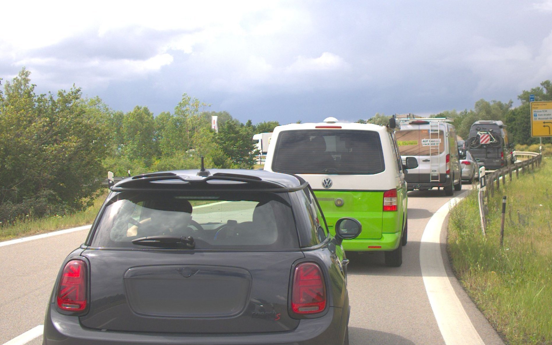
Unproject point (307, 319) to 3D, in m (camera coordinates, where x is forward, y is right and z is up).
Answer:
(5.34, 0.17, -0.78)

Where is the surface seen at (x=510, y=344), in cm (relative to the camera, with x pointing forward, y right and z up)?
(824, 192, -140)

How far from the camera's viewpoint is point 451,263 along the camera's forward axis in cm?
1417

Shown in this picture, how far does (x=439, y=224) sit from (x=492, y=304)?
1079cm

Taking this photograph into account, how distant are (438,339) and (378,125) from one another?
690cm

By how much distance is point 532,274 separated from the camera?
12139 mm

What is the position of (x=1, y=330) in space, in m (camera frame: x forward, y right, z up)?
(8.58, -2.35, -1.35)

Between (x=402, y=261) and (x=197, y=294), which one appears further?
(x=402, y=261)

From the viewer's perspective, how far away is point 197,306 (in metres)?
5.28

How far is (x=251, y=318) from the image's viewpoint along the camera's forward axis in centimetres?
514

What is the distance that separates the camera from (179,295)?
5331mm

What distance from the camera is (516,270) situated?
35.5 feet

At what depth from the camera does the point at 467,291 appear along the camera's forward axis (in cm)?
1131

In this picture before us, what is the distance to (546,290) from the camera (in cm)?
1082

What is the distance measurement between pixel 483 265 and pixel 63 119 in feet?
73.9

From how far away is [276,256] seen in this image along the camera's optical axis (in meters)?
5.28

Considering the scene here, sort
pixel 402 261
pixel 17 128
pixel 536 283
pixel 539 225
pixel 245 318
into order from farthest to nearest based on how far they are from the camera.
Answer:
pixel 17 128, pixel 539 225, pixel 402 261, pixel 536 283, pixel 245 318

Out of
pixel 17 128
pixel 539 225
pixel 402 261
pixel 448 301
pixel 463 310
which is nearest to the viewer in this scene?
pixel 463 310

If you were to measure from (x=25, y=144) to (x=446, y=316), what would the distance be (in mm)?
23076

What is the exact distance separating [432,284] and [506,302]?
5.05ft

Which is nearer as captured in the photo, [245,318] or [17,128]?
[245,318]

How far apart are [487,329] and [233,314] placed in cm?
407

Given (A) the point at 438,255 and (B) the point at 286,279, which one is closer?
(B) the point at 286,279
